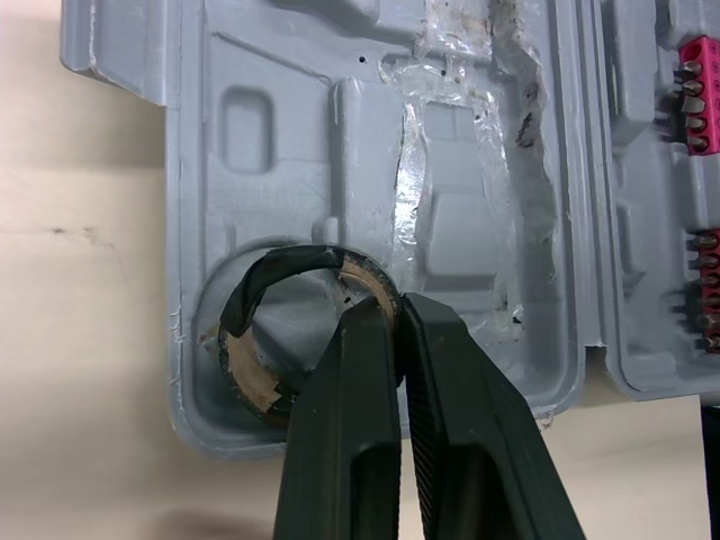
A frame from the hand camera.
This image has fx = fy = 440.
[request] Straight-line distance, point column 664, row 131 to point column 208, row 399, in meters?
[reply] The actual distance between point column 664, row 131 and point column 208, row 399 is close to 0.176 meters.
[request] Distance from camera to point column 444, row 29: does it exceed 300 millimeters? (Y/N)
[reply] N
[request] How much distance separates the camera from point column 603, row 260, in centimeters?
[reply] Point column 603, row 260 is at a depth of 14.5 centimeters.
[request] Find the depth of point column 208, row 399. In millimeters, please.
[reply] The camera is separated from point column 208, row 399 by 100 millimeters.
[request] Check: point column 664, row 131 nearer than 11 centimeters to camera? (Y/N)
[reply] N
